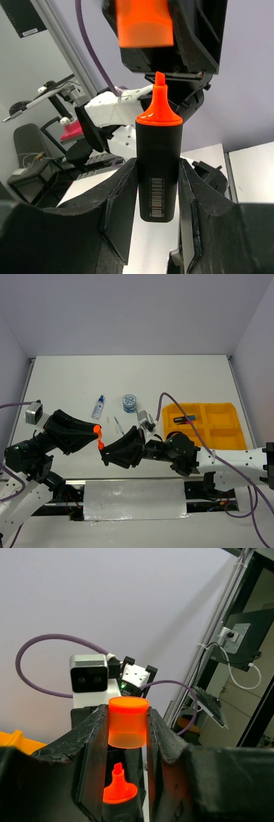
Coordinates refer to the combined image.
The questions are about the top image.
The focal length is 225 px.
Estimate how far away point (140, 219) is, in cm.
58.8
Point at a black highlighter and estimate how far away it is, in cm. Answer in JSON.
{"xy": [158, 165], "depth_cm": 13.3}
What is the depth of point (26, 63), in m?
2.073
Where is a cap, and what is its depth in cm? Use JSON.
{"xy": [144, 25], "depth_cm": 10.1}
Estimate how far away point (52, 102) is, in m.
1.238
